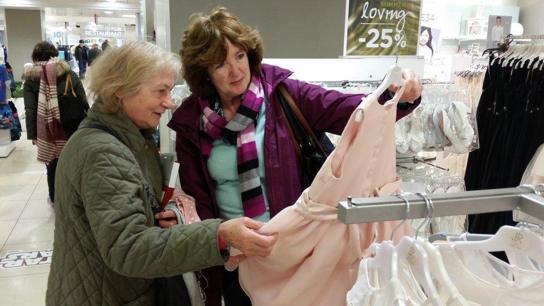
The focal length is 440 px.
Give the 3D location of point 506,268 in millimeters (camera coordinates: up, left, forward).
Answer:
(-261, -530, 992)

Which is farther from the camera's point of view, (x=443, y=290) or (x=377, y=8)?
(x=377, y=8)

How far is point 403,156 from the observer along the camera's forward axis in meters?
2.34

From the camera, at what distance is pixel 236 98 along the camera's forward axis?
5.47 ft

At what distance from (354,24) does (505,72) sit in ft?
2.93

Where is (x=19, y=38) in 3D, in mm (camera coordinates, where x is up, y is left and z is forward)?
(3482, 7702, 13367)

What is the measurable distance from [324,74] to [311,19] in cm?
39

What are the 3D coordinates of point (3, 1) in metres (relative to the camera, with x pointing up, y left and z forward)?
(4.20, 7.47, 12.19)

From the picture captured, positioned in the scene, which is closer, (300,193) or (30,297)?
(300,193)

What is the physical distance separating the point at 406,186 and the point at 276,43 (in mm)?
1165

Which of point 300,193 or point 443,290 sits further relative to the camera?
point 300,193

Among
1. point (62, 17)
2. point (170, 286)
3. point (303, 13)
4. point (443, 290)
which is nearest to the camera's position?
point (443, 290)

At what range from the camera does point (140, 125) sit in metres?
1.40

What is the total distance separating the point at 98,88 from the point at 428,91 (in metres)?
1.68

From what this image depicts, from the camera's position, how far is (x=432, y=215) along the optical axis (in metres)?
0.85

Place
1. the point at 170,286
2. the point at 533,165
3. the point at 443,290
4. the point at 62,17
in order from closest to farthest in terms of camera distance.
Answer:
the point at 443,290
the point at 170,286
the point at 533,165
the point at 62,17

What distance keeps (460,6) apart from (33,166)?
6793 millimetres

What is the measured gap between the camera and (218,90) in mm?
1643

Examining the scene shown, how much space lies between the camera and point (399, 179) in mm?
1354

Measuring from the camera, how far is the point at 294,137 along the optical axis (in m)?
1.58

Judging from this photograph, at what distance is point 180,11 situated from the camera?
2.38 meters

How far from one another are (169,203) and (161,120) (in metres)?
1.85

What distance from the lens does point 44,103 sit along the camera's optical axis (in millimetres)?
4238
